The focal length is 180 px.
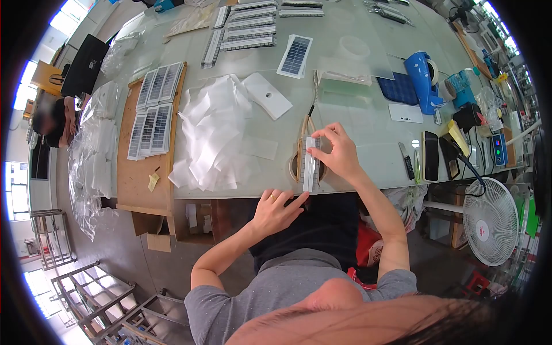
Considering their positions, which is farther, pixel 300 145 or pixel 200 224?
pixel 200 224

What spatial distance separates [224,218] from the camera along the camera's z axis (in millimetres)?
1061

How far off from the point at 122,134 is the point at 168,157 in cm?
29.3

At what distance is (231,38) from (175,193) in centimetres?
46.0

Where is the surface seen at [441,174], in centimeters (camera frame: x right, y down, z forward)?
(57.4, -0.1, 41.7)

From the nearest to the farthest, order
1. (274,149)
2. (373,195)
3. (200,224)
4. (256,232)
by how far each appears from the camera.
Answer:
(373,195) → (256,232) → (274,149) → (200,224)

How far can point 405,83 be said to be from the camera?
0.436 m

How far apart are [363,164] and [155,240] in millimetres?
1333

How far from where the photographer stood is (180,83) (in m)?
0.445

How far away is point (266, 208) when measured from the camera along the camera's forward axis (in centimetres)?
38.4

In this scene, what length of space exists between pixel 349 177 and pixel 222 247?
33.5 cm

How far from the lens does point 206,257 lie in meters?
0.371

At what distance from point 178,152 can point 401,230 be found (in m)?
0.630

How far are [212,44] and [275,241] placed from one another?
0.587m

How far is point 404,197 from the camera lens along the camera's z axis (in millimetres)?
824

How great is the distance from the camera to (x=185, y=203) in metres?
1.005

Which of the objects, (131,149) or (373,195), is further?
(131,149)

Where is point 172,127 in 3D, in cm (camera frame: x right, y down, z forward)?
(-30.2, -13.7, 43.8)

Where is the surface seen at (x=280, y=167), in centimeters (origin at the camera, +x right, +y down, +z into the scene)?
(0.7, -1.8, 43.8)

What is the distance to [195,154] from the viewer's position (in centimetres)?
41.0

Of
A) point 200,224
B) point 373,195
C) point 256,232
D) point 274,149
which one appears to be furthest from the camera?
point 200,224

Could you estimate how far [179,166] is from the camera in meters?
0.421
